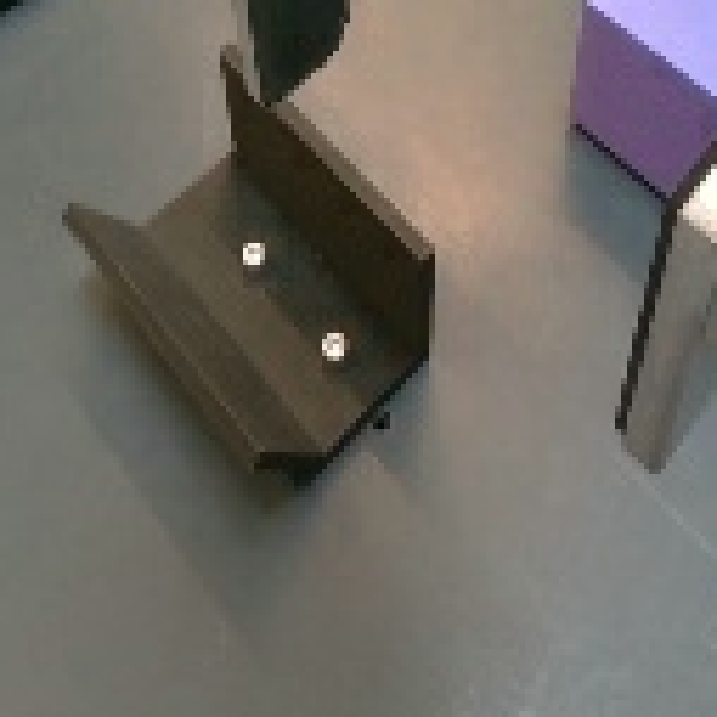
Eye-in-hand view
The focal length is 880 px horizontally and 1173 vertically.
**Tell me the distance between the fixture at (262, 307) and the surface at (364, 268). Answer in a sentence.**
As the crow flies, the fixture at (262, 307) to the surface at (364, 268) is 0.044 m.

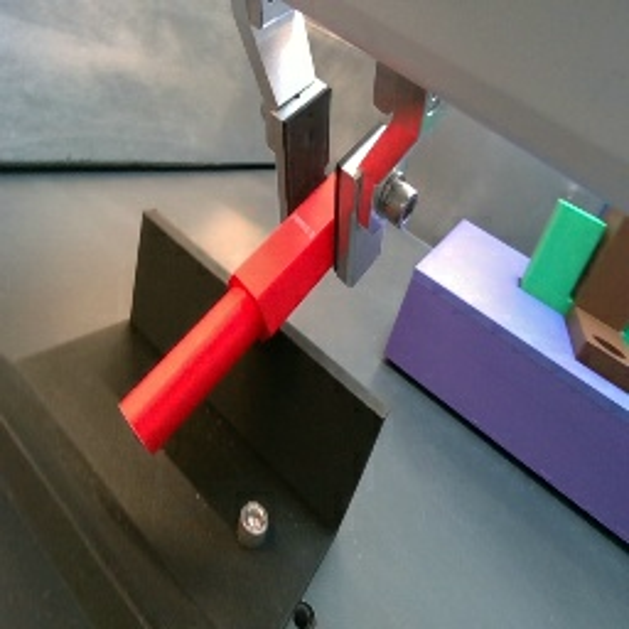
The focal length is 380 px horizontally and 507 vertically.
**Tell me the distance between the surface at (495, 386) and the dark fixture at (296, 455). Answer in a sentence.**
As the crow flies, the surface at (495, 386) to the dark fixture at (296, 455) is 0.141 m.

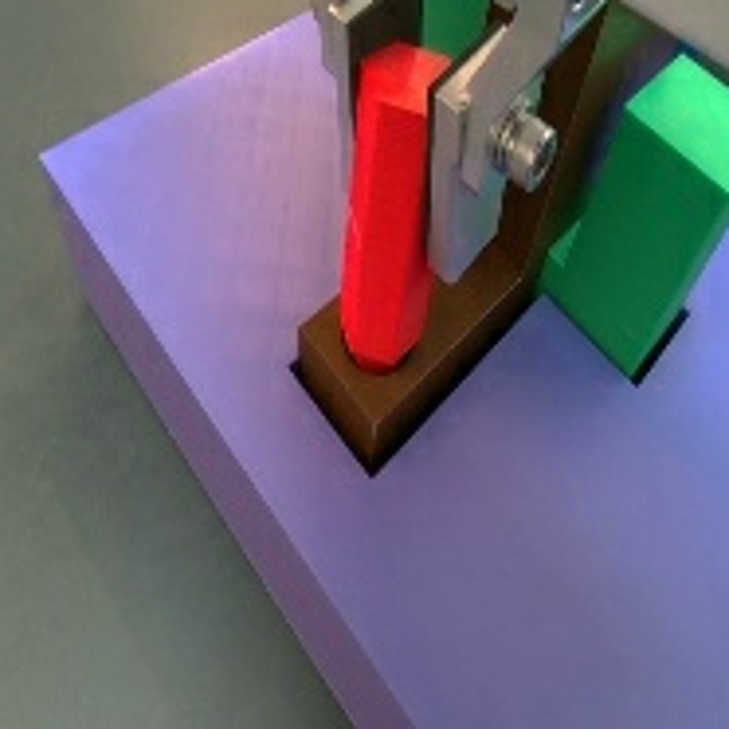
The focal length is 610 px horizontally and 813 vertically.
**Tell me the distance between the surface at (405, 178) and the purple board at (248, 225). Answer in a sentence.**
As the crow flies, the surface at (405, 178) to the purple board at (248, 225) is 0.075 m.

